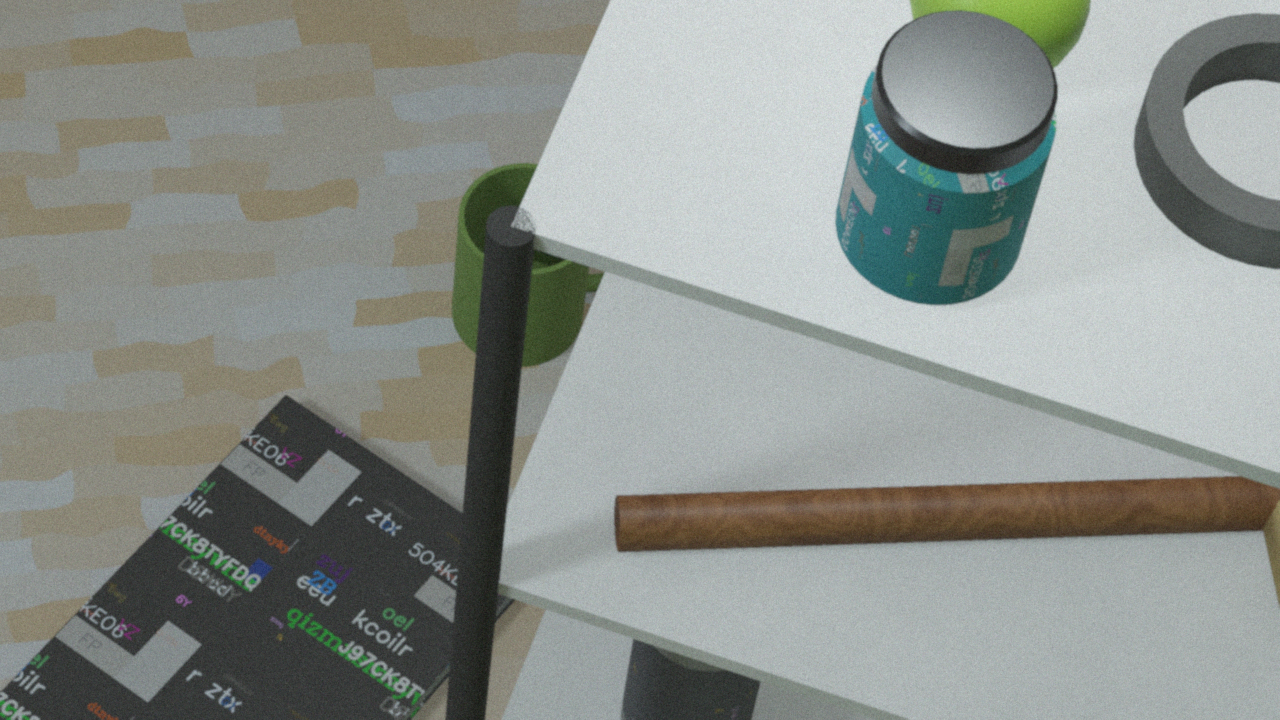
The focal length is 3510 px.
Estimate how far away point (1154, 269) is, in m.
1.32
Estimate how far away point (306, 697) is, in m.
1.77
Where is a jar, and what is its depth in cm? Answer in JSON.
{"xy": [947, 157], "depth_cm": 122.4}
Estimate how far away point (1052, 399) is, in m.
1.28
